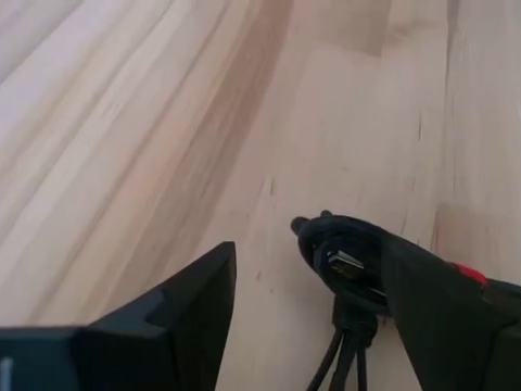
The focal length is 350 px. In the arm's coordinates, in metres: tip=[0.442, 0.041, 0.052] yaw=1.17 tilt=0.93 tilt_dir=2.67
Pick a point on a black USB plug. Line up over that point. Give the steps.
Black USB plug: at (340, 261)
Going straight down, the gripper lands at: (291, 309)
Offset right in the image ≈ 0.013 m
Offset up in the image ≈ 0.007 m
Image right, in the arm's axes = (cos(yaw), sin(yaw)) = (cos(1.17), sin(1.17)) = (0.390, 0.921)
Image up, in the arm's axes = (-sin(yaw), cos(yaw)) = (-0.921, 0.390)
Move = offset right · image right + offset up · image up = 0.013 · (0.390, 0.921) + 0.007 · (-0.921, 0.390) = (-0.001, 0.015) m
Target = tip + move = (0.442, 0.041) + (-0.001, 0.015) = (0.441, 0.056) m
Distance to move = √((-0.001)² + 0.015²) = 0.015 m
Lined up to begin with (within 0.02 m)? 0.015 < 0.02, so yes
